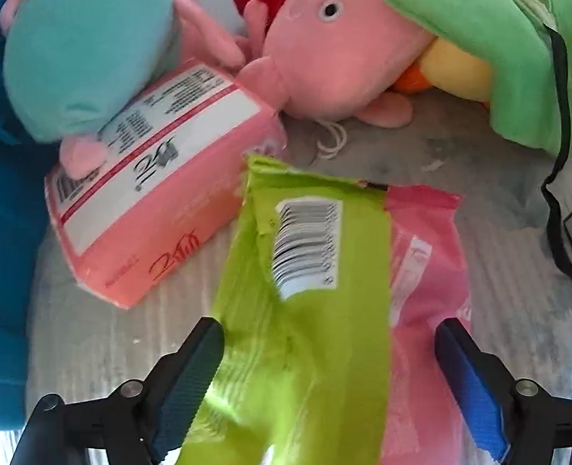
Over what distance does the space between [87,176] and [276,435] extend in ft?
0.458

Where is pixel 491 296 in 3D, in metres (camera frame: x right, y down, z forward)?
(0.084, 0.027, 0.113)

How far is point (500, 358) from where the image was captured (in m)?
0.101

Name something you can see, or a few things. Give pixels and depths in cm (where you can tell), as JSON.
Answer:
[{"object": "grey mottled counter", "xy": [495, 243], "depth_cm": 12.2}, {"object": "flat snack packet", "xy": [316, 348]}, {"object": "pink rectangular soft-wrapped tissue pack", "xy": [154, 191], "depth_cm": 12.4}, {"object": "green fabric plush", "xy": [484, 32]}, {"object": "pink pig plush", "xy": [337, 48]}]

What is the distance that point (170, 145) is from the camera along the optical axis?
0.133m

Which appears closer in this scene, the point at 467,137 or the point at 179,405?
the point at 179,405

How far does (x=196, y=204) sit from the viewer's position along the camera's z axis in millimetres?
135

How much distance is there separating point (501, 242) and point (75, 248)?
0.616 ft

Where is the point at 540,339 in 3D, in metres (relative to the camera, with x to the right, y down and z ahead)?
(0.105, 0.047, 0.100)

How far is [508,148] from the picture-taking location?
0.465 ft

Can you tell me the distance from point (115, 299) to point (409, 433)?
0.431 ft

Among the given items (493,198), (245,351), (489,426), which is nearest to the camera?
(489,426)

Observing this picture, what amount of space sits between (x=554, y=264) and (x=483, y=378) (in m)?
0.091

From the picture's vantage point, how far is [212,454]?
97mm

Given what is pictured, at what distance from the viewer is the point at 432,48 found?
118 mm

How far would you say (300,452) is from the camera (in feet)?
0.257

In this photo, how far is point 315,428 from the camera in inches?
3.19
